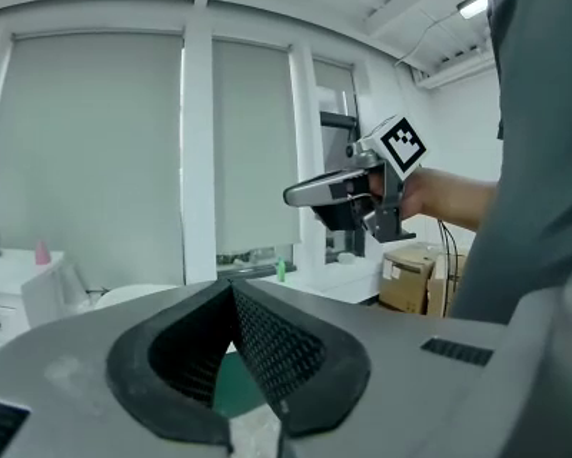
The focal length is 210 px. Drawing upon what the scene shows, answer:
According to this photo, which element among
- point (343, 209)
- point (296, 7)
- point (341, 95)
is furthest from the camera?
point (341, 95)

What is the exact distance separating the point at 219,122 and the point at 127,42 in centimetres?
102.9

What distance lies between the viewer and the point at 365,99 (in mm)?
2073

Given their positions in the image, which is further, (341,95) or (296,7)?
(341,95)

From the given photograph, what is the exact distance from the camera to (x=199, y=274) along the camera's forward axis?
4.619 feet

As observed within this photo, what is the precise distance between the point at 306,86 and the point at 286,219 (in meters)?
1.145

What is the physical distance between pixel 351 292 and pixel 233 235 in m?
1.236

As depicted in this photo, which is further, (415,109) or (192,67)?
(415,109)

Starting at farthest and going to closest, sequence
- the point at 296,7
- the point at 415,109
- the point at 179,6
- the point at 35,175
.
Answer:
the point at 415,109, the point at 296,7, the point at 179,6, the point at 35,175

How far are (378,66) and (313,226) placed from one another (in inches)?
77.37

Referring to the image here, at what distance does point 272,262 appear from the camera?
2089 millimetres

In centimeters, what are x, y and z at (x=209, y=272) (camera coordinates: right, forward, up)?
(-50.7, 144.0, -31.5)

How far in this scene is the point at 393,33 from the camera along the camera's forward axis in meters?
1.747

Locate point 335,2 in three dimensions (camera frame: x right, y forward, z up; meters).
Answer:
(0.608, 1.336, 1.956)

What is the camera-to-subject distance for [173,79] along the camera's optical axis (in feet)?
3.967

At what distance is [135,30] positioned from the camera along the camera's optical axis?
939 mm

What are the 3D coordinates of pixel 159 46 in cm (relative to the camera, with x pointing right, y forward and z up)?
(-92.0, 108.6, 140.3)

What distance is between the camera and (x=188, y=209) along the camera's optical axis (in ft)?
4.248

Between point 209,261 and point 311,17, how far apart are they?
2.174 meters

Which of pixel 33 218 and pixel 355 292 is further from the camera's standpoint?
pixel 355 292

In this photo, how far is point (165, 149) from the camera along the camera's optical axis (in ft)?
4.226

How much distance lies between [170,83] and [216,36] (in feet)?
1.998

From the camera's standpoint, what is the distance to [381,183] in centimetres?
29.5
